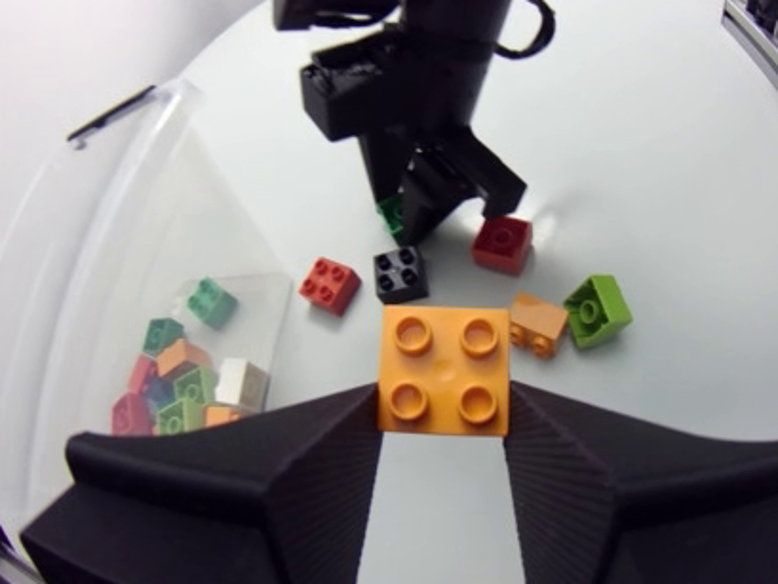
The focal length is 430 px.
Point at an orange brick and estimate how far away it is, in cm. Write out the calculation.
Location: (444, 369)
Edge pixels: (379, 369), (509, 372)
Size in the image = √((509 - 379)² + (372 - 369)²) = 130 px
True size ≈ 2.9 cm
Distance = focal length · true size / size in the image = 430 · 2.9 / 130 = 9.6 cm
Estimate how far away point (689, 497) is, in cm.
3.8
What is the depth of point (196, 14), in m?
0.72
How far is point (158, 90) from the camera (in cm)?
19.2
